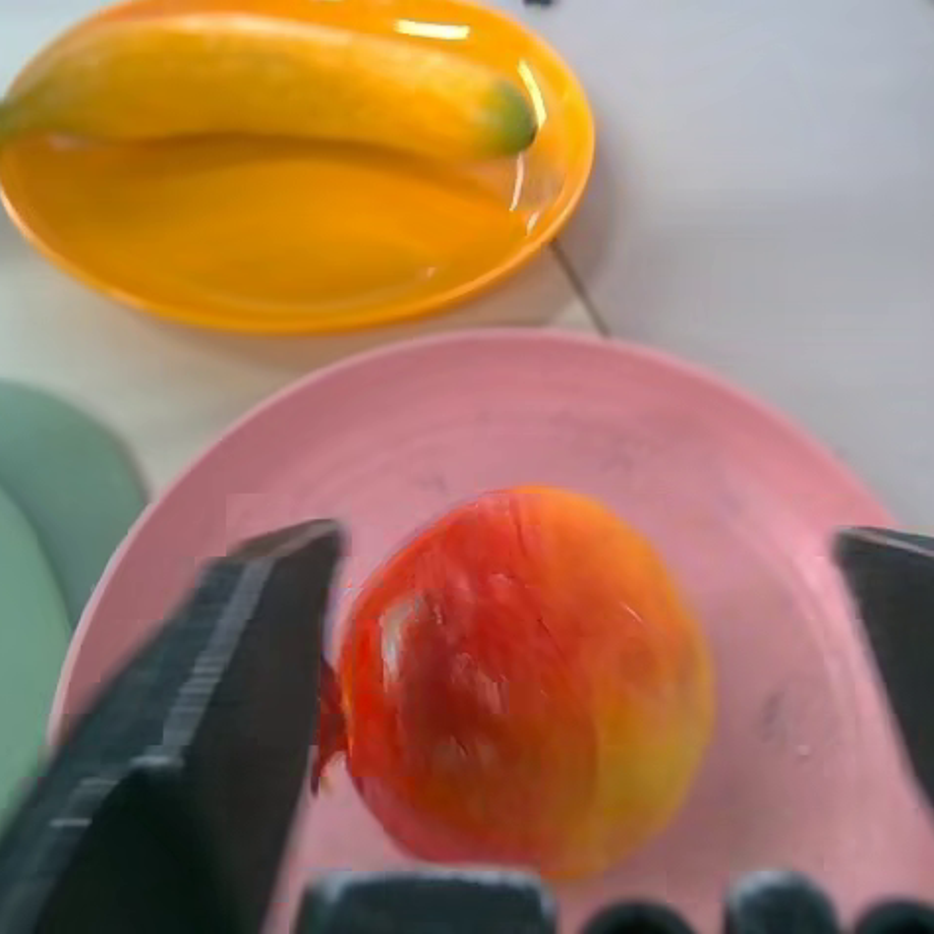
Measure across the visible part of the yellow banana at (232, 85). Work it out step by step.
Real span ≈ 16.1 cm
Edge pixels: (19, 83), (518, 89)
Span in pixels = sqrt((518 - 19)^2 + (89 - 83)^2) = 499 px
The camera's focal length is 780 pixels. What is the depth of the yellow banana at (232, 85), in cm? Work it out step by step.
Depth = focal length * real span / span in pixels = 780 * 16.1 / 499 = 25.2 cm
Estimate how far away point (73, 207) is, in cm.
24.9
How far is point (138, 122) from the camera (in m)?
0.256
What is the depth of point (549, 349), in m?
0.222
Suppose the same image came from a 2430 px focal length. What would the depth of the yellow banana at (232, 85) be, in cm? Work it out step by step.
Depth = focal length * real span / span in pixels = 2430 * 16.1 / 499 = 78.4 cm
